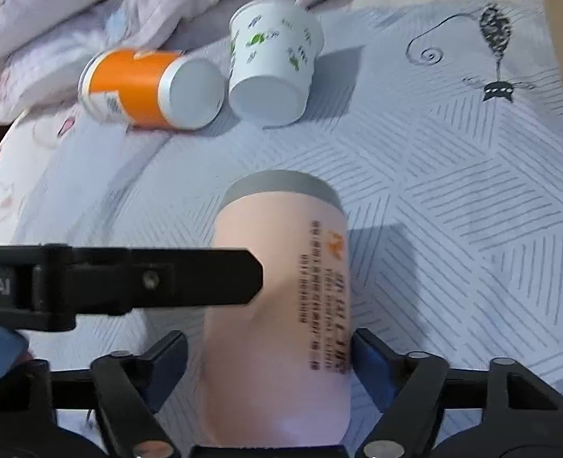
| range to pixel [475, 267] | 0.166 m |
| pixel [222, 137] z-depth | 0.298 m |
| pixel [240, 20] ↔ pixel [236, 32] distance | 0.011 m |
